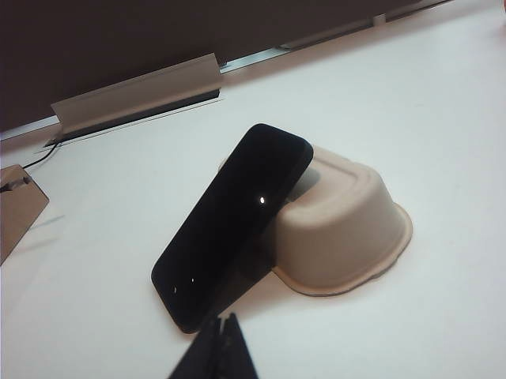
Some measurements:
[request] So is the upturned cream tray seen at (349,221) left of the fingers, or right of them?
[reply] For the upturned cream tray seen at (349,221), it's right.
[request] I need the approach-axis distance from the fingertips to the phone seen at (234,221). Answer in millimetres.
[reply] Approximately 146mm.
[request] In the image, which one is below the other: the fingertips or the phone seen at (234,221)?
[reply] The fingertips appear below the phone seen at (234,221) in the image.
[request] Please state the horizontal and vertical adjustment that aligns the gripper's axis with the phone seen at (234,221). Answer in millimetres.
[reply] To line the gripper up with the phone seen at (234,221) in its own frame, it should move 11mm to the left and 74mm down.
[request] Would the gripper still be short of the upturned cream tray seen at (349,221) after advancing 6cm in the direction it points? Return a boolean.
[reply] True
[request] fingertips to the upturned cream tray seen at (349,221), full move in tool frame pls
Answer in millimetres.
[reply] Using the gripper's own axes, the move from the fingertips to the upturned cream tray seen at (349,221) is 66mm to the right, 61mm down and 130mm forward.
